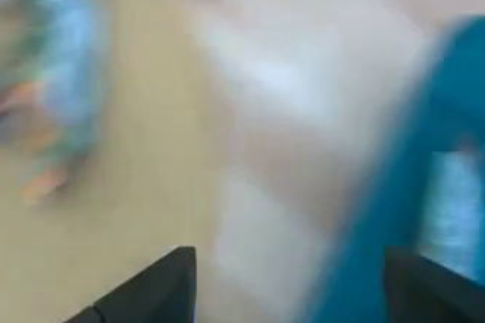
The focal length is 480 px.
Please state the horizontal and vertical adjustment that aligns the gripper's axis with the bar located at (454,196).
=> right 8.5 centimeters and down 2.6 centimeters
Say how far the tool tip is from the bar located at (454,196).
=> 13.9 centimeters
